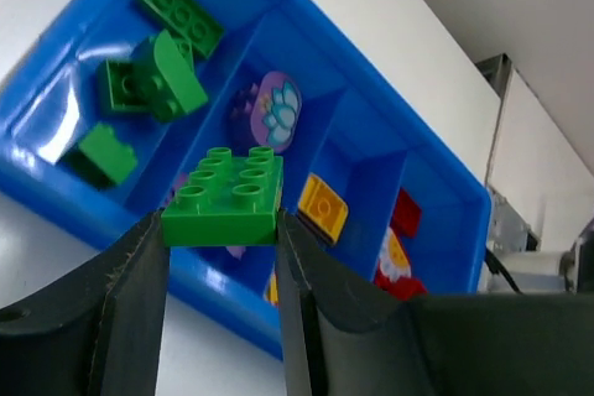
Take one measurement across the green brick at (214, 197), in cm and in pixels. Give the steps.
Real size ≈ 3.2 cm
Endpoints: (173, 197), (280, 197)
Apparent size = 280 − 173 = 107 px
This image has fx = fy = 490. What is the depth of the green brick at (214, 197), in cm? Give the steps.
Depth = focal length × real size ÷ apparent size = 490 × 3.2 ÷ 107 = 14.7 cm
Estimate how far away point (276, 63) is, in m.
0.367
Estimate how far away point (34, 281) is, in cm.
26.9
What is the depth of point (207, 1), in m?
0.345
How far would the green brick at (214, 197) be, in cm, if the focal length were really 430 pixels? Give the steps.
Depth = focal length × real size ÷ apparent size = 430 × 3.2 ÷ 107 = 12.9 cm
